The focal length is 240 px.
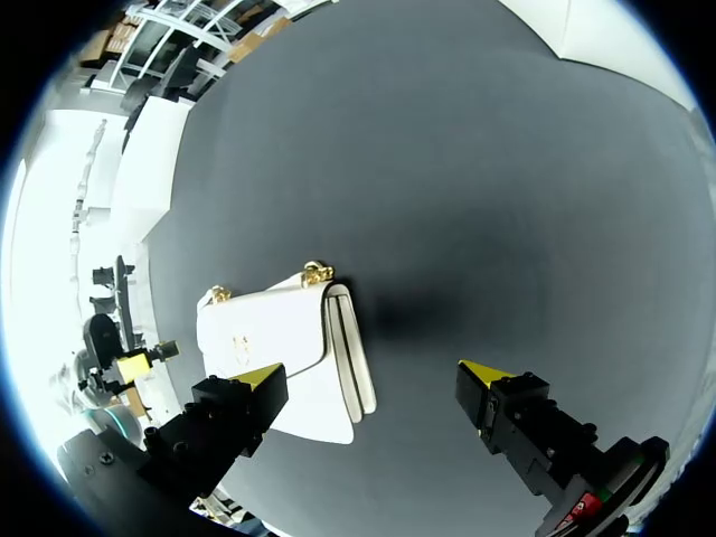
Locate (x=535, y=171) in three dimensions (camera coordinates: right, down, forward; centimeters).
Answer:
(13.3, -8.6, 14.4)

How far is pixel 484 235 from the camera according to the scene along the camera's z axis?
0.541 ft

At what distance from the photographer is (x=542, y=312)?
0.489ft

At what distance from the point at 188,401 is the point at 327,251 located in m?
0.573

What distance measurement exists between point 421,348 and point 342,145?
202 mm

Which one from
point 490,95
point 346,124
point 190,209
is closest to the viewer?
point 490,95

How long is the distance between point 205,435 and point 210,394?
0.018m

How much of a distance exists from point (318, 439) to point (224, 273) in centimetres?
24.4

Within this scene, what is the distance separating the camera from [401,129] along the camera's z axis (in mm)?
184

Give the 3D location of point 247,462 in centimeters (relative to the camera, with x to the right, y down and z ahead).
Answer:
(-25.3, 37.7, 32.1)

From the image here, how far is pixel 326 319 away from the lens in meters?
0.164

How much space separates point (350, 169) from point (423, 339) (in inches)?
6.49

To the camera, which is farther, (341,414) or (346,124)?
(346,124)

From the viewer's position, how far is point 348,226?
20.7 centimetres

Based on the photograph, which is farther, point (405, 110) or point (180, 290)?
point (180, 290)

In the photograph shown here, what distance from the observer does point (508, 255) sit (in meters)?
0.159

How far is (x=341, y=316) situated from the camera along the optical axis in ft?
0.622

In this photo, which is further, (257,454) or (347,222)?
(257,454)

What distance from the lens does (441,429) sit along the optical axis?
18.2cm

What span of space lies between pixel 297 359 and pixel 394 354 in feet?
0.270

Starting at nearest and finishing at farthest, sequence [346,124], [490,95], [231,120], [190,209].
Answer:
[490,95] → [346,124] → [231,120] → [190,209]

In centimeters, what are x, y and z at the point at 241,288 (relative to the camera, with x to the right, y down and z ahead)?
(-16.6, 1.3, 26.8)

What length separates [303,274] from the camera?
197 mm
